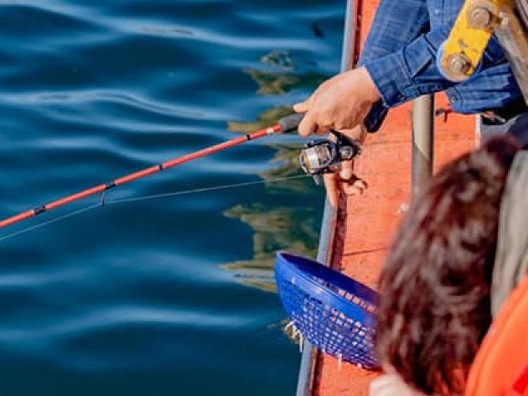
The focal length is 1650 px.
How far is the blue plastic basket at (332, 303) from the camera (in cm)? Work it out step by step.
Endpoints: (277, 252), (375, 369)
Real size ≈ 35.0 cm
Size in the image = √((375 - 277)² + (369 - 252)²) = 153 px
Distance = focal length × real size / size in the image = 1650 × 35.0 / 153 = 377.5 cm
